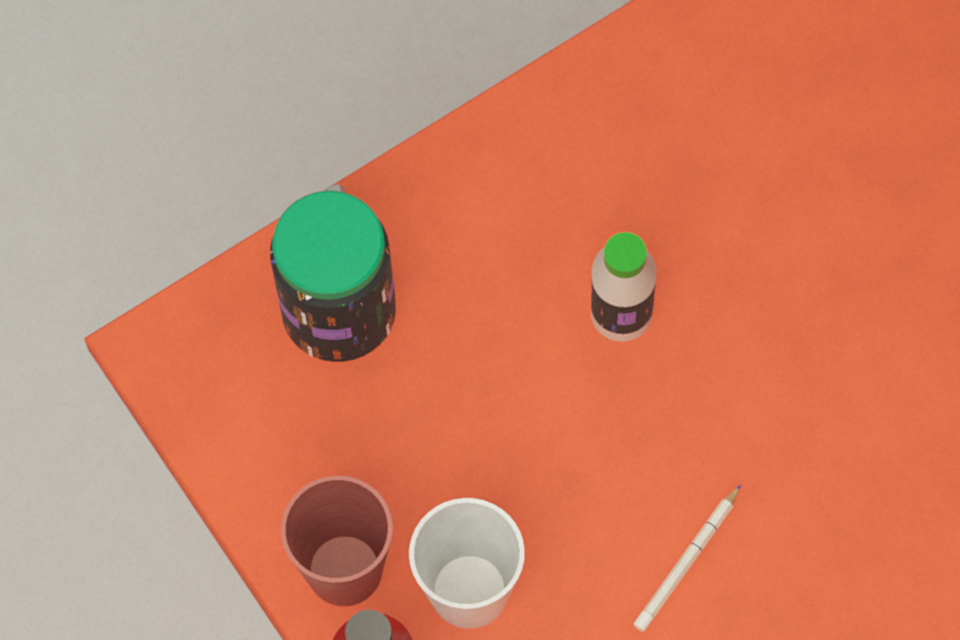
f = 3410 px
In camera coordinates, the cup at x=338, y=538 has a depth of 244cm.
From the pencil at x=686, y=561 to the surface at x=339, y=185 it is 38cm.
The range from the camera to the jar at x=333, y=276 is 237cm.
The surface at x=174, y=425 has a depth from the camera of 248cm.
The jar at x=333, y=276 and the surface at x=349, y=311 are 4cm apart.
